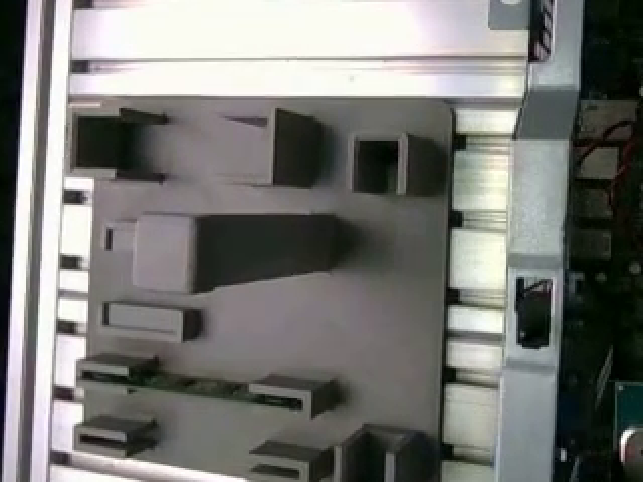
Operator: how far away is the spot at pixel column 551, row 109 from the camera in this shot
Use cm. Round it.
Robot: The camera is 19 centimeters from the spot at pixel column 551, row 109.
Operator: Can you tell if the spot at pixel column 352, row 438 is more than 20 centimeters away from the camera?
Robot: Yes.
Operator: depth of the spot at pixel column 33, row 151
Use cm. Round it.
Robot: I'd say 42 centimeters.
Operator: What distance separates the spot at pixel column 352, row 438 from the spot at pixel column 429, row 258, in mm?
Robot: I'd say 80 millimeters.
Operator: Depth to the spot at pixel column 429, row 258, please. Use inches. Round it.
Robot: About 13 inches.
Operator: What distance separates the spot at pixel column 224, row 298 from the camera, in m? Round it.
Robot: Its depth is about 0.37 meters.
